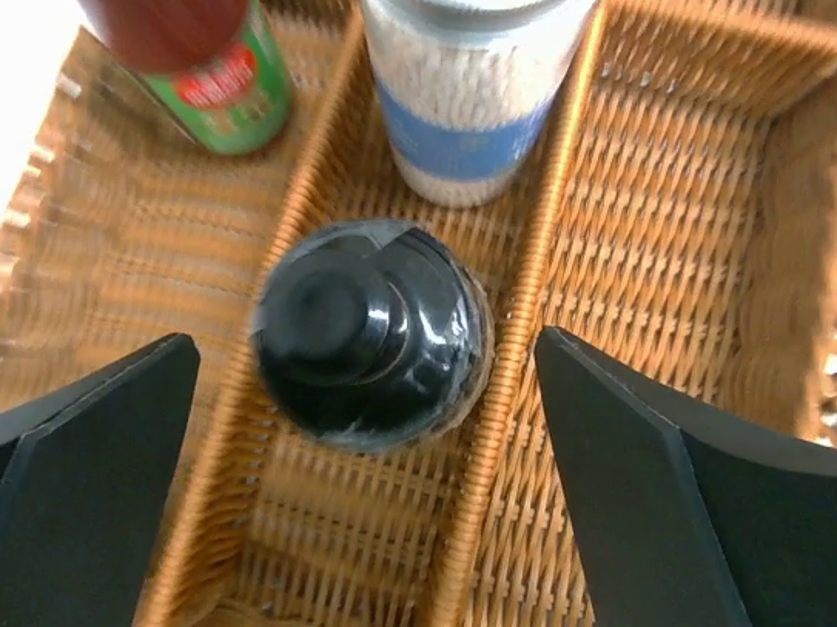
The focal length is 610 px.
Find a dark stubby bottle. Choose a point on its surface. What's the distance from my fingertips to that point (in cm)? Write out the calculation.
Where the fingertips would meet: at (364, 346), depth ≈ 14.9 cm
Dark stubby bottle: at (373, 330), depth ≈ 11.3 cm
Forward = object depth − fingertip depth = 11.3 − 14.9 = -3.6 cm
Right of the fingertips ≈ 0.3 cm
Down from the fingertips ≈ -0.7 cm
Distance = √(forward² + right² + down²) = √((-3.6)² + 0.3² + (-0.7)²) = 3.7 cm
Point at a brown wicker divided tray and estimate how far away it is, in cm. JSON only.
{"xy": [682, 224], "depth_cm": 24.9}
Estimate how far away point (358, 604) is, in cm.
23.0
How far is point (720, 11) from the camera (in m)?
0.208
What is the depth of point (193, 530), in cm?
19.1
